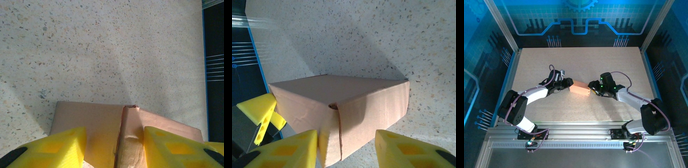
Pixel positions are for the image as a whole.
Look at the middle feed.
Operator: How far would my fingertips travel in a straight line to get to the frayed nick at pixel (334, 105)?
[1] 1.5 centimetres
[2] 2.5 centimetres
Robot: 2
